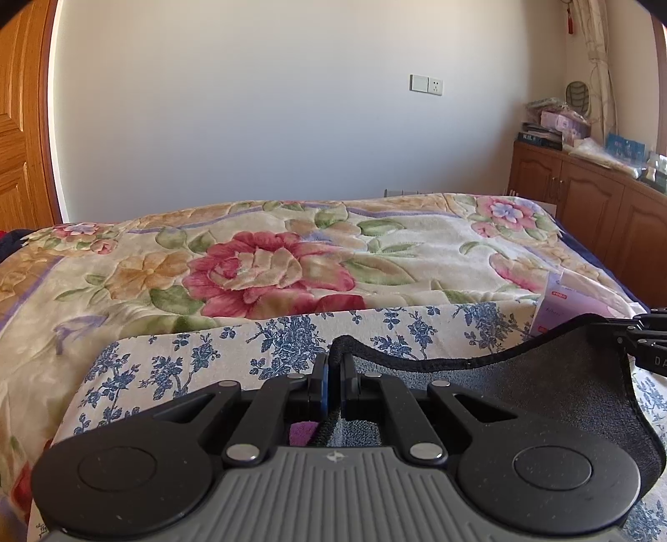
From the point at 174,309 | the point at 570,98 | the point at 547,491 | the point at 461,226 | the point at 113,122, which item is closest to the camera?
the point at 547,491

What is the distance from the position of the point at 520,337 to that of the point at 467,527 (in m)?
0.342

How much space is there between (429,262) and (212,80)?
50.09 inches

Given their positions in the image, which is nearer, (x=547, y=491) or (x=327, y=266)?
(x=547, y=491)

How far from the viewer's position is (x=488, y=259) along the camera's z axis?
0.526 metres

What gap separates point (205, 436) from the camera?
0.213ft

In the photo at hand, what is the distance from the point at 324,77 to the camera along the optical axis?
3.807 feet

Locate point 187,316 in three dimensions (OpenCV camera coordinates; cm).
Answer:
(-17.9, 3.2, 34.0)

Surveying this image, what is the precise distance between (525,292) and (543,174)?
1258 mm

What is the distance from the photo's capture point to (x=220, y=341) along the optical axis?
0.985 feet

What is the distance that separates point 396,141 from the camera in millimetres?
1364

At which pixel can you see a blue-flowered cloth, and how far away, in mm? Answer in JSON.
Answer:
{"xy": [200, 359], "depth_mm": 280}

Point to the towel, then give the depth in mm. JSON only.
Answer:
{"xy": [521, 388], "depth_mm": 189}

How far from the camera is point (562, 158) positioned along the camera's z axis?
1089mm

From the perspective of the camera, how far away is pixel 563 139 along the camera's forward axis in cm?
108.9

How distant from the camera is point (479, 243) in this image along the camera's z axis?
582 millimetres

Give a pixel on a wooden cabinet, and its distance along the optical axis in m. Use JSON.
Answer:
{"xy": [592, 209], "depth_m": 0.973}

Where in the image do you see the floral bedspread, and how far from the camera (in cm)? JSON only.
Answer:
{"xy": [271, 267], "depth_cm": 48.7}

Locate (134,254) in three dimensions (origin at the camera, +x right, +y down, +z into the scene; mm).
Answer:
(-386, -66, 501)

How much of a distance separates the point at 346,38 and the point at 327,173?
2.240 feet

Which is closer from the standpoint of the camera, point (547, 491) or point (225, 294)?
point (547, 491)
